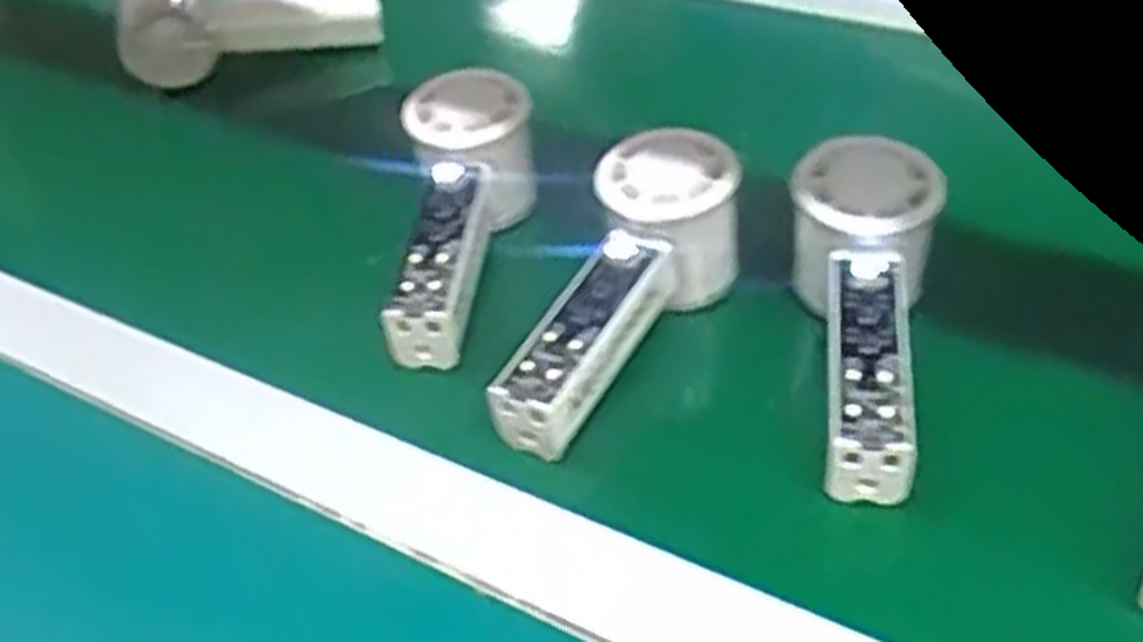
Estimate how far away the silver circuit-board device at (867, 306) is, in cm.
44.9
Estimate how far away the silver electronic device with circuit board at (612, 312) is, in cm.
46.5
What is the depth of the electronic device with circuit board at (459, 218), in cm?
51.5
